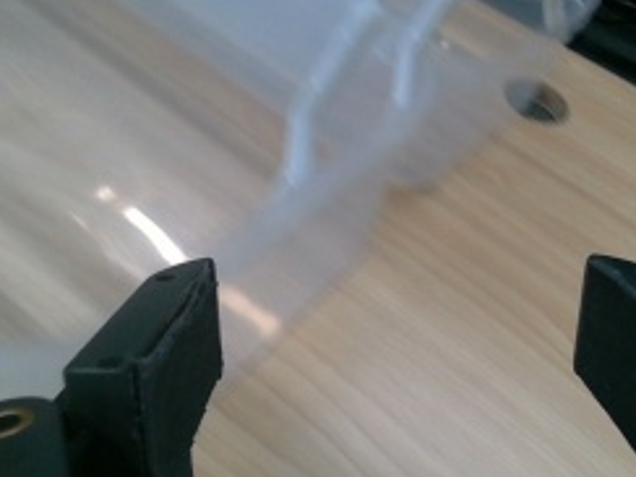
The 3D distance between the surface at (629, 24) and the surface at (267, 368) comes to 213cm.
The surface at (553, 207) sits 32cm from the camera.
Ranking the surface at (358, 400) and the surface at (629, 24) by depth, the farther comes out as the surface at (629, 24).
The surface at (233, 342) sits 24cm from the camera.
